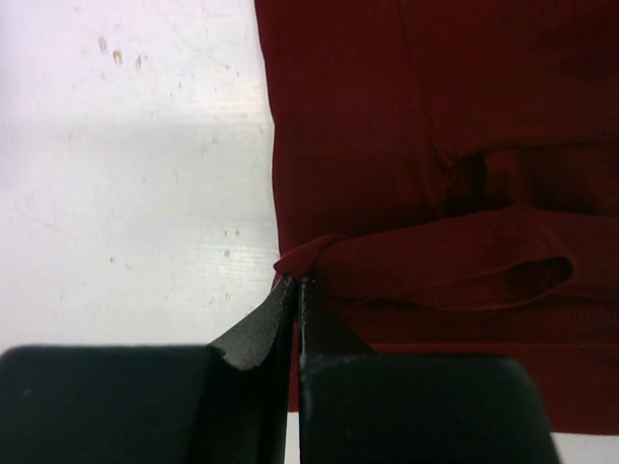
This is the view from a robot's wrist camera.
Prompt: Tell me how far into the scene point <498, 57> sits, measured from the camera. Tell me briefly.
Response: From where the picture was taken, point <498, 57> is about 19.2 cm away.

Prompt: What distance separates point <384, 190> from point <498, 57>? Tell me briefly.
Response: As the crow flies, point <384, 190> to point <498, 57> is 8.9 cm.

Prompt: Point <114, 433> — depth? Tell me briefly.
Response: Point <114, 433> is at a depth of 2.9 cm.

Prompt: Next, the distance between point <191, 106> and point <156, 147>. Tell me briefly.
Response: Straight-line distance, point <191, 106> to point <156, 147>: 3.5 cm.

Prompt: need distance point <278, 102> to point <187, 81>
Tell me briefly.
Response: Measured point to point, point <278, 102> and point <187, 81> are 5.9 cm apart.

